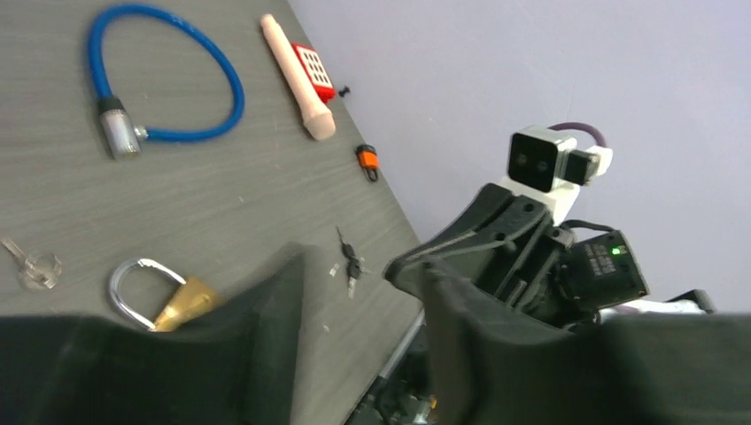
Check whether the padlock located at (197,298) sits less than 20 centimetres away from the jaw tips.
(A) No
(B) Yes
(A) No
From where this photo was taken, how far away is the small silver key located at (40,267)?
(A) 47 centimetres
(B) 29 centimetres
(B) 29 centimetres
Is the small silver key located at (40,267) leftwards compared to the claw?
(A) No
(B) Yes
(B) Yes
